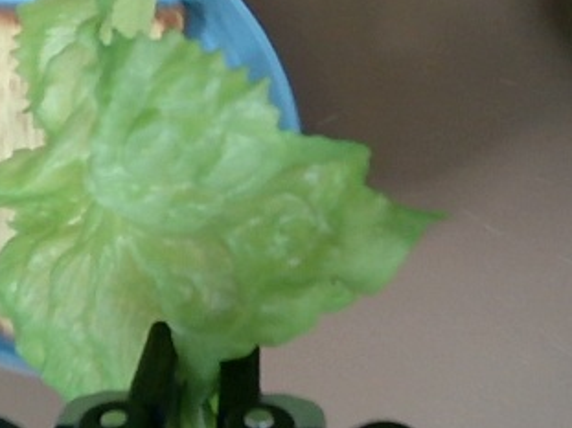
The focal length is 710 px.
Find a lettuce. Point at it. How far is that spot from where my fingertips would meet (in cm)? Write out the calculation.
Where the fingertips would meet: pixel (207, 368), depth ≈ 16.4 cm
Lettuce: pixel (166, 202), depth ≈ 14.4 cm
Ahead = object depth - fingertip depth = 14.4 - 16.4 = -2.0 cm
Right of the fingertips ≈ -0.7 cm
Down from the fingertips ≈ -4.1 cm
Straight-line distance = √(ahead² + right² + down²) = √((-2.0)² + (-0.7)² + (-4.1)²) = 4.6 cm
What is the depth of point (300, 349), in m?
0.336
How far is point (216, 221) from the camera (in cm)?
14.2
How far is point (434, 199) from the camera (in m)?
0.304
